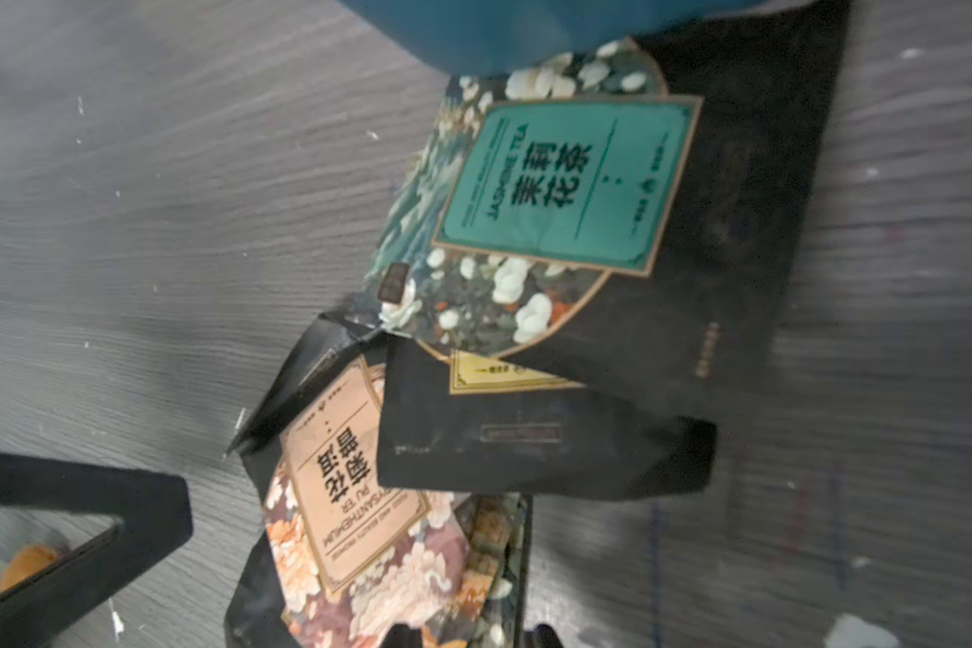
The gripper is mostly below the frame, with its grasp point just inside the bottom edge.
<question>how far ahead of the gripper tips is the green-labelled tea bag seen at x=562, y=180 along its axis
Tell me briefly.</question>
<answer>Looks like 41 mm.</answer>
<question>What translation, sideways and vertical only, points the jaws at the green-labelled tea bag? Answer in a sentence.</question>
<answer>You'd go 15 mm right and 75 mm up.</answer>
